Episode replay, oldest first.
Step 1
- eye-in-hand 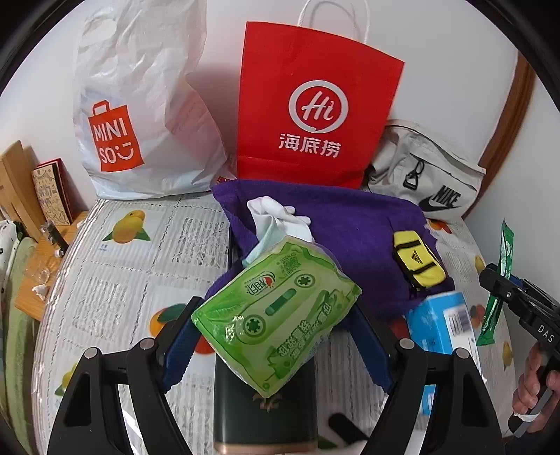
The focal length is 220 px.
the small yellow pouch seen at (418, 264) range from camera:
282 mm
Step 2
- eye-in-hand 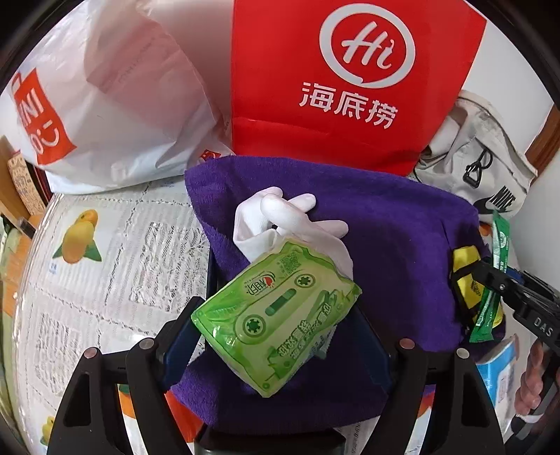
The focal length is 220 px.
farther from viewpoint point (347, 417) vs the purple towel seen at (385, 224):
the purple towel seen at (385, 224)
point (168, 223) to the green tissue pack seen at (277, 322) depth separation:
94 mm
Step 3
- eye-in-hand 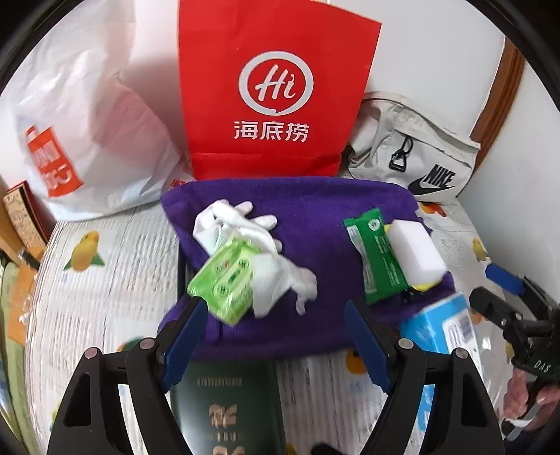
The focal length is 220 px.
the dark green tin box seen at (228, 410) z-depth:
108 mm
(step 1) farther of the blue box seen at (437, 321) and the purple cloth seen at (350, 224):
the purple cloth
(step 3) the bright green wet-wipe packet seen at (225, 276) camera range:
180 mm
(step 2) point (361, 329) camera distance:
88 mm
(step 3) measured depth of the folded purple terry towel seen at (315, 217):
291 mm
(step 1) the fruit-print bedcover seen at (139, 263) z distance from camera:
241 mm
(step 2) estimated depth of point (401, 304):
170 mm
